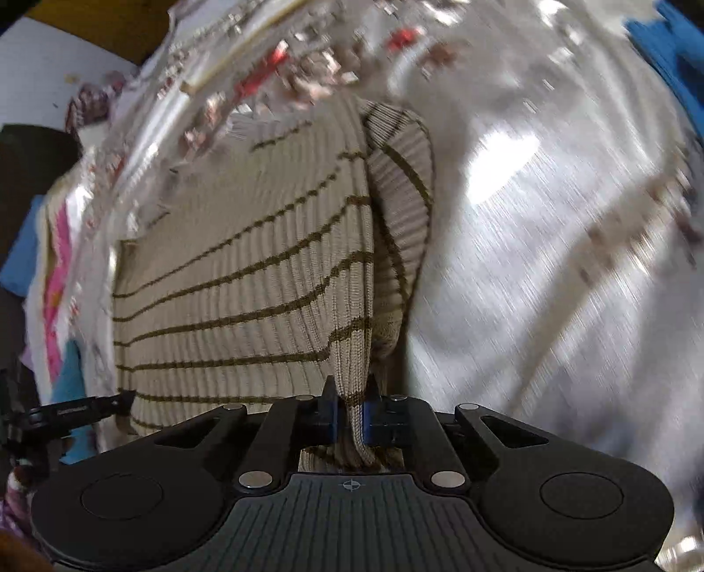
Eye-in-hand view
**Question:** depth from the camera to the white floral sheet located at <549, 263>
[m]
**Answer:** Roughly 0.129 m from the viewpoint.

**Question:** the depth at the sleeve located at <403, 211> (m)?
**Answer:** Around 0.148 m.

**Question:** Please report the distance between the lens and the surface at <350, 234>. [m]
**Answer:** Its depth is about 0.148 m.

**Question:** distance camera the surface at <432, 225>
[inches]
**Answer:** Its depth is about 6.1 in.

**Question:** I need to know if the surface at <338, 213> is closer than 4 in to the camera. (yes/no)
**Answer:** no

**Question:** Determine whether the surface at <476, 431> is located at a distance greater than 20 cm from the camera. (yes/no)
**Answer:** no

